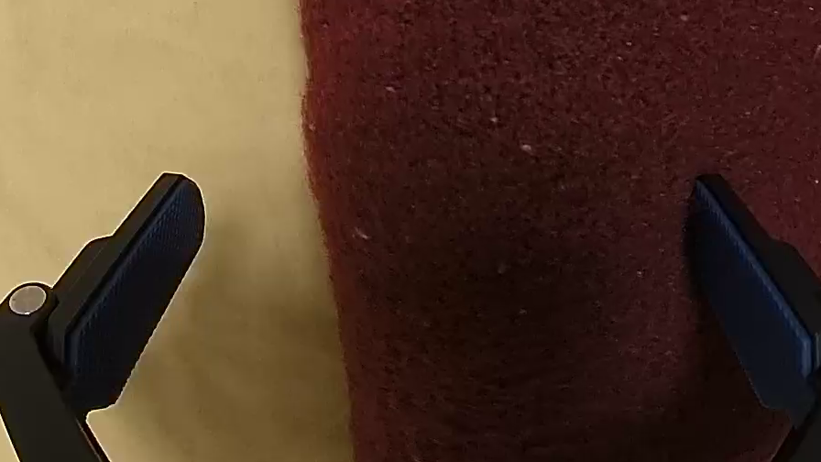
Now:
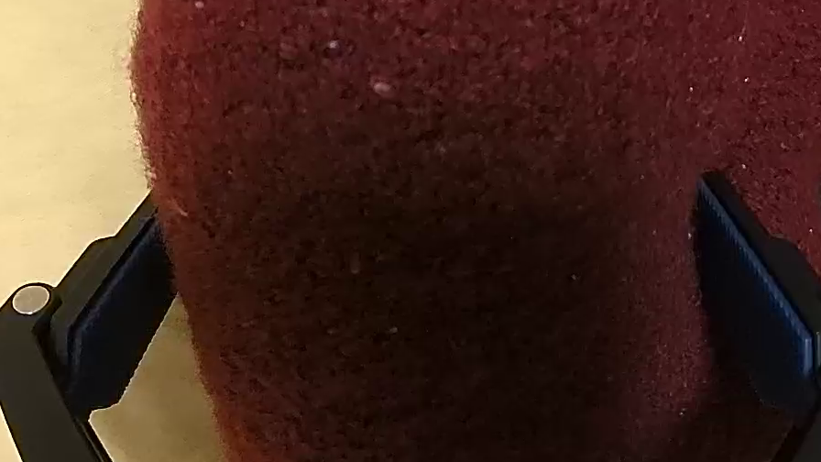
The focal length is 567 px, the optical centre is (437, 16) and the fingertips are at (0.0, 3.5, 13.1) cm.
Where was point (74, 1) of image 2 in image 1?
[204, 58]
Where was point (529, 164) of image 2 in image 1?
[616, 195]
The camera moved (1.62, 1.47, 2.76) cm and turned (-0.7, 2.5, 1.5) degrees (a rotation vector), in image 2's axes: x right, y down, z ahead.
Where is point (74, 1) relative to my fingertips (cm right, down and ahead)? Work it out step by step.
Same point in image 1: (204, 58)
Lens distortion: too large to triangulate
Depth by eye: about 11.1 cm
Right of the camera: about -8.3 cm
Down from the camera: about -0.3 cm
Offset = (right, down, depth) - fingertips = (-8.3, -0.3, 11.1) - (0.0, 3.5, 13.1) = (-8.3, -3.8, -2.0) cm
Between the fingers? no
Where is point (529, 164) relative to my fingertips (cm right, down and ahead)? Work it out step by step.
Same point in image 1: (616, 195)
Lens distortion: too large to triangulate
Depth by eye: about 6.8 cm
Right of the camera = (x - centre x) * depth / focal length = (529 - 437) * 6.8 / 567 = 1.1 cm
Down from the camera = (y - centre y) * depth / focal length = (164 - 16) * 6.8 / 567 = 1.8 cm
Offset = (right, down, depth) - fingertips = (1.1, 1.8, 6.8) - (0.0, 3.5, 13.1) = (1.1, -1.7, -6.3) cm
Between the fingers? no
